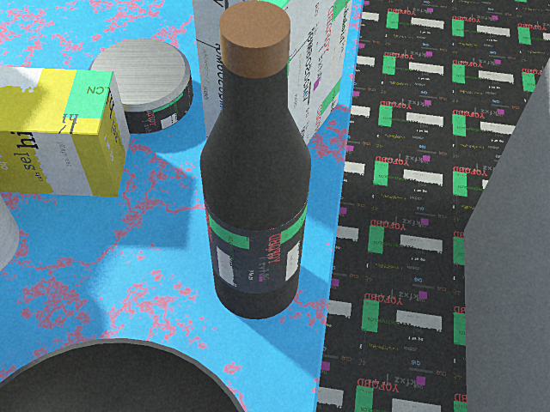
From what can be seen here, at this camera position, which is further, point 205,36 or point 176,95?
point 176,95

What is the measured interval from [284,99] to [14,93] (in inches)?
9.76

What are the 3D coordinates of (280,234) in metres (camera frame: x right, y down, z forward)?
(0.003, 0.016, 0.357)

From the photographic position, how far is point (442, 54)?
6.352 feet

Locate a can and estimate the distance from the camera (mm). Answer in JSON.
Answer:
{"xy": [149, 82], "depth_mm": 519}

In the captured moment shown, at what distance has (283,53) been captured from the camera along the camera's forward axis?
0.27 m

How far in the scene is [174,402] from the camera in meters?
0.39

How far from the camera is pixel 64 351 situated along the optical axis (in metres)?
0.38

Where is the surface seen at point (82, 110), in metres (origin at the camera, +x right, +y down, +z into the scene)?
(-0.134, -0.067, 0.447)

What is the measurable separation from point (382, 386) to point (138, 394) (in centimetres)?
104.6

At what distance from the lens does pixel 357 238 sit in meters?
1.56

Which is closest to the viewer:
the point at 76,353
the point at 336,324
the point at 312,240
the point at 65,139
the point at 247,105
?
the point at 247,105

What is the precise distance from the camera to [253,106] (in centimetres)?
28.9

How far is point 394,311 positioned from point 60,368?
3.782ft

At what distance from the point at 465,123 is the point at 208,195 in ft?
5.12

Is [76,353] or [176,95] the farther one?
[176,95]

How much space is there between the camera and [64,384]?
15.29 inches

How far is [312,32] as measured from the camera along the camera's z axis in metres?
0.42
